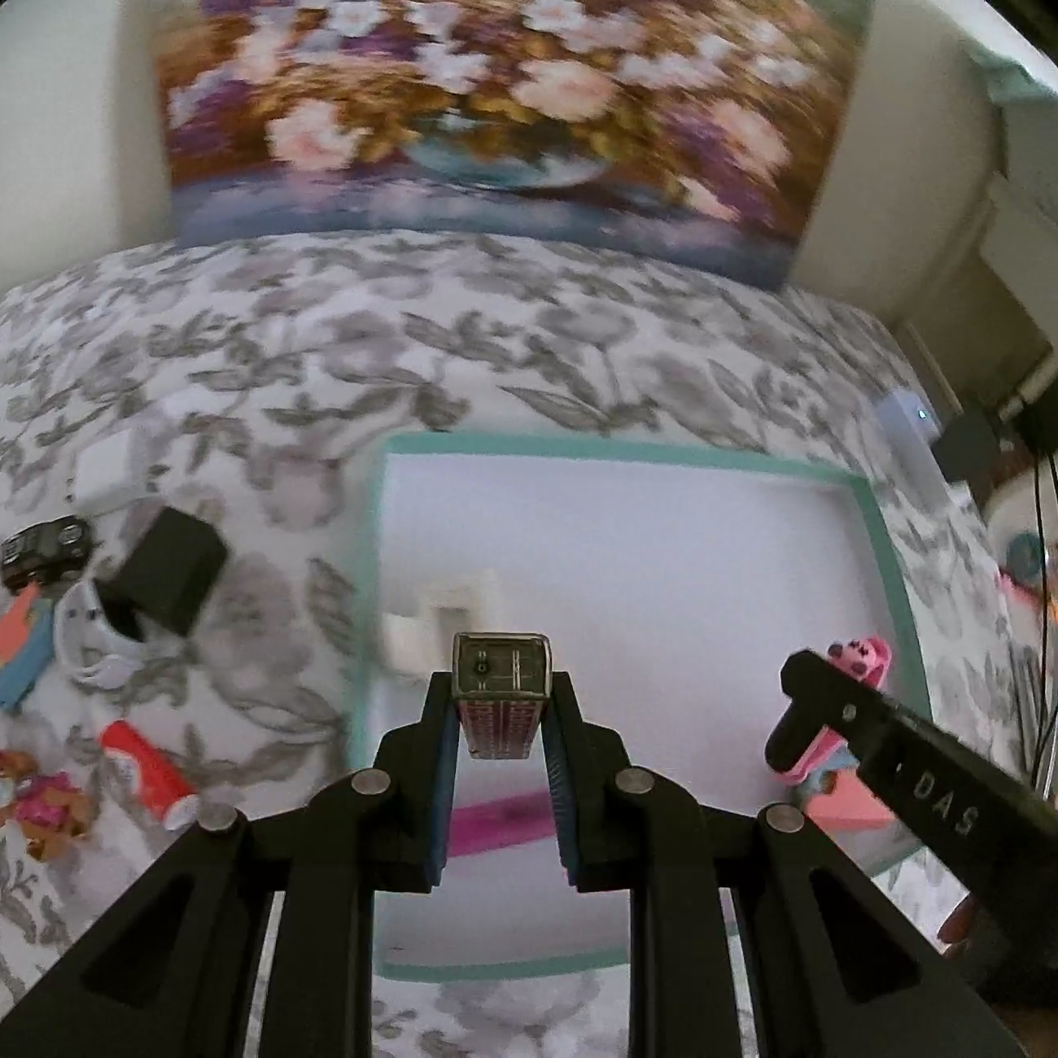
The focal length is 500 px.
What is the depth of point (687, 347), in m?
0.32
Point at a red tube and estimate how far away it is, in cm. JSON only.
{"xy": [147, 774], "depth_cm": 15.8}
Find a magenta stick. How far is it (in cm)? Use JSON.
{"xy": [497, 823], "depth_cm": 17.5}
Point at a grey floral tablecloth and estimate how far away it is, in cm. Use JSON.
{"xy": [302, 367], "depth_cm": 28.0}
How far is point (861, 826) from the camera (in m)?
0.17
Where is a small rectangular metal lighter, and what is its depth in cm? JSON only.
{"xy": [501, 692], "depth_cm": 9.4}
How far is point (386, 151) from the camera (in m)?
0.30
